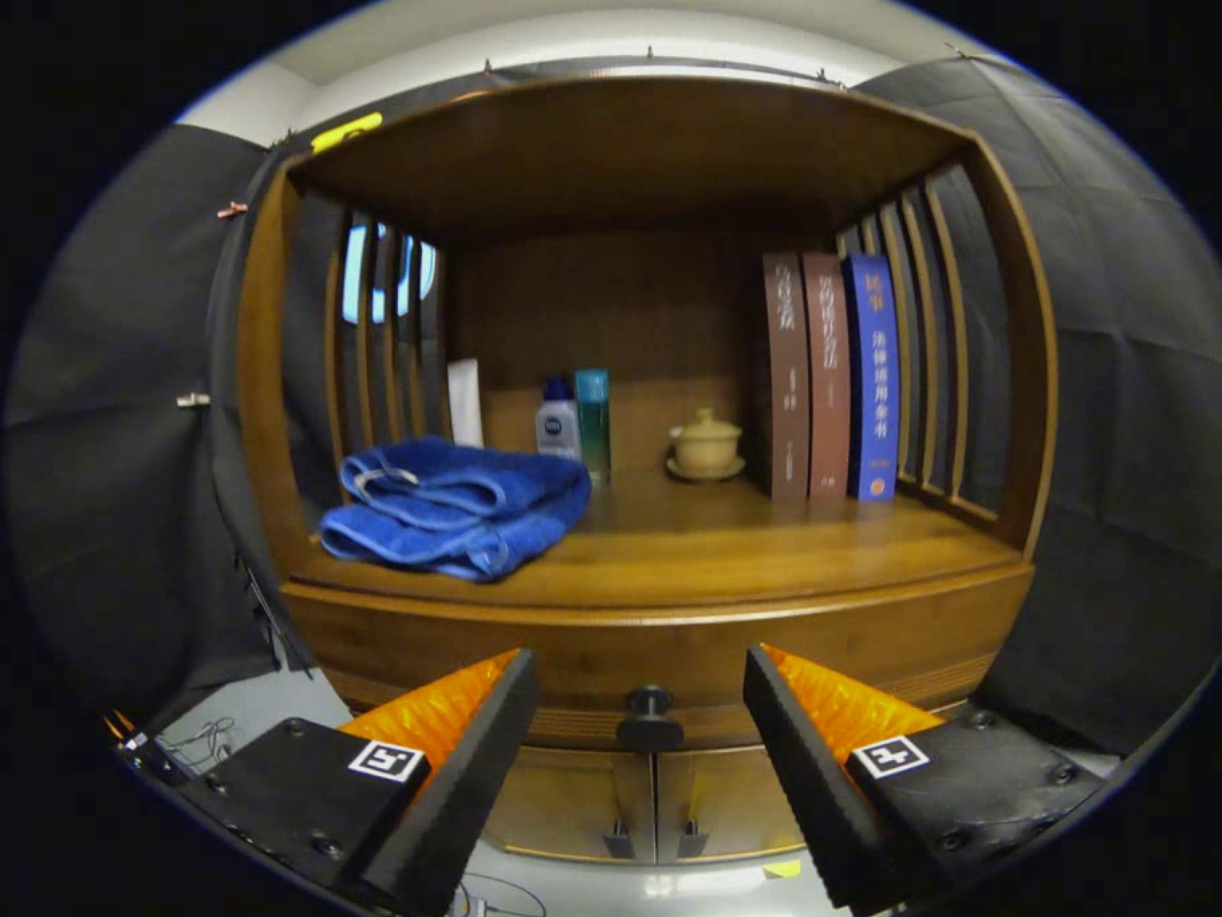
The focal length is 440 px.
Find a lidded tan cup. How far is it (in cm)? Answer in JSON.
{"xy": [708, 445], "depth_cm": 45.9}
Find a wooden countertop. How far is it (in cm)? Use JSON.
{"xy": [740, 540], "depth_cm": 31.3}
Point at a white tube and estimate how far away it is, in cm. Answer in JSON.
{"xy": [465, 401], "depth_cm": 48.0}
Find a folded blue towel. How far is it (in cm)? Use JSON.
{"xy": [450, 507], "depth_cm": 28.9}
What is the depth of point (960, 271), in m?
0.658
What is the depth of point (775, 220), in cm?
44.7
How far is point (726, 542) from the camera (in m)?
0.311
